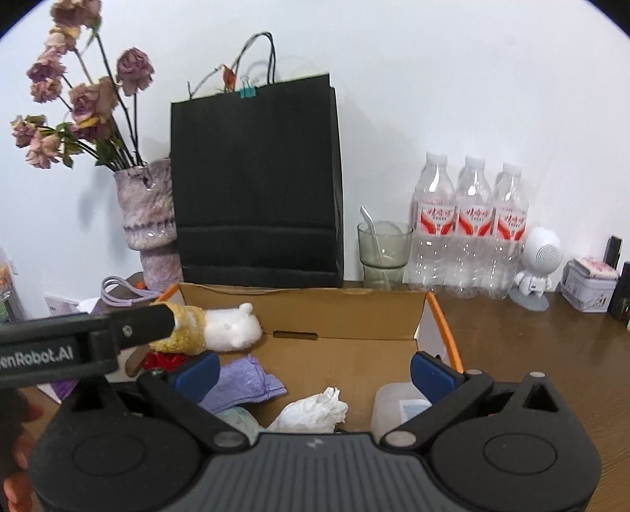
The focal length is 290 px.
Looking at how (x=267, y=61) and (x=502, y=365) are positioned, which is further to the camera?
(x=267, y=61)

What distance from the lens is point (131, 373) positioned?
26.2 cm

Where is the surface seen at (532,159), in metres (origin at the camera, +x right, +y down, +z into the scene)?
(0.357, -0.205, 0.354)

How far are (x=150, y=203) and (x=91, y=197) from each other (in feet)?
1.173

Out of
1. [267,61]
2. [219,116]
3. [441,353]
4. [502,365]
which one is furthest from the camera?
[267,61]

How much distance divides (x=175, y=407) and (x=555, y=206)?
580 mm

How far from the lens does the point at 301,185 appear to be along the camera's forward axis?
0.354 m

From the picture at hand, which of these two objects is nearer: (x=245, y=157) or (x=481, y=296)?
(x=245, y=157)

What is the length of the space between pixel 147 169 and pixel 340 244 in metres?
0.327

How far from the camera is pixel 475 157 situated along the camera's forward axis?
0.355 m

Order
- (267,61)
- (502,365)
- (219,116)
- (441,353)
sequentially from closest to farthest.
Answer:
1. (441,353)
2. (502,365)
3. (219,116)
4. (267,61)

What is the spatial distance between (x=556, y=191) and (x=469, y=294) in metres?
0.255

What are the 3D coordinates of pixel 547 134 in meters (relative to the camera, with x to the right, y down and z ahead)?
(0.385, -0.249, 0.325)

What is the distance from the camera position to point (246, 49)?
0.363 meters

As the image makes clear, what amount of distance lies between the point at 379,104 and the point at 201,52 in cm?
33.5

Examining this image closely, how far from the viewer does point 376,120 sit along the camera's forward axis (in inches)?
15.47

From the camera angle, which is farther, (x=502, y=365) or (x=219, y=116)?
(x=219, y=116)

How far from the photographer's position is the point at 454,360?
0.711ft

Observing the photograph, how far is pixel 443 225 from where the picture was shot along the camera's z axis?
0.393 metres

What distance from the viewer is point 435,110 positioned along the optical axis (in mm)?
364

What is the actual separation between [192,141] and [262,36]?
0.223 m

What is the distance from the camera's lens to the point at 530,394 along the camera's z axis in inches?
2.67

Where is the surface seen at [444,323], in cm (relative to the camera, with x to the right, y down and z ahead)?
(12.3, 3.8, 26.2)
